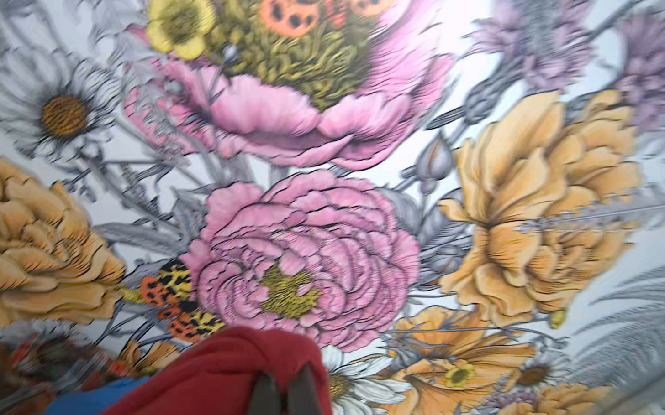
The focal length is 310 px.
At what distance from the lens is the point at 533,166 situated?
42.0cm

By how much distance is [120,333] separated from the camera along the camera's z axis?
1.404ft

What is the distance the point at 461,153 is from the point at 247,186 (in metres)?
0.257

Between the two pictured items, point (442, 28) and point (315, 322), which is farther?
point (315, 322)

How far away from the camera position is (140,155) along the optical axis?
0.312 metres

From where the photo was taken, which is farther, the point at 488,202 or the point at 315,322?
the point at 315,322

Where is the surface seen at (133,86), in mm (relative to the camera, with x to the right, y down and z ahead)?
(-200, -114, 279)

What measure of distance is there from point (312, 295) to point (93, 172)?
32.2 centimetres

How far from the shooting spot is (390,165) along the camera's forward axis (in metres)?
0.381

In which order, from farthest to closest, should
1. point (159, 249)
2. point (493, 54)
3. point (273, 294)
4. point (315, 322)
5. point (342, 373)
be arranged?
point (342, 373), point (315, 322), point (273, 294), point (159, 249), point (493, 54)

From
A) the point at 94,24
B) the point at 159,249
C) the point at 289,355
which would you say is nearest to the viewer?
the point at 289,355

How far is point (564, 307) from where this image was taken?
564 millimetres

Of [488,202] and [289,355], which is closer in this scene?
[289,355]

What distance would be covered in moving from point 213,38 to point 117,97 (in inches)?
4.49

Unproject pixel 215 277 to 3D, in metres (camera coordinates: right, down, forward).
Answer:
(-0.165, 0.091, 0.411)

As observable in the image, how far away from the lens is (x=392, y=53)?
1.048 feet

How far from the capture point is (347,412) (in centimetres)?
62.1

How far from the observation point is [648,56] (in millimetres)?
379

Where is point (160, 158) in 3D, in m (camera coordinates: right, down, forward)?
(-0.193, -0.051, 0.319)

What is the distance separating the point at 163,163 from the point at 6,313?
1.097 ft

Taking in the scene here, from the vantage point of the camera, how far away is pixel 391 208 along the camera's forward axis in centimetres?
41.0

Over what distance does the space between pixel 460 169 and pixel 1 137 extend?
20.37 inches

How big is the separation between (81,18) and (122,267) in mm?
277
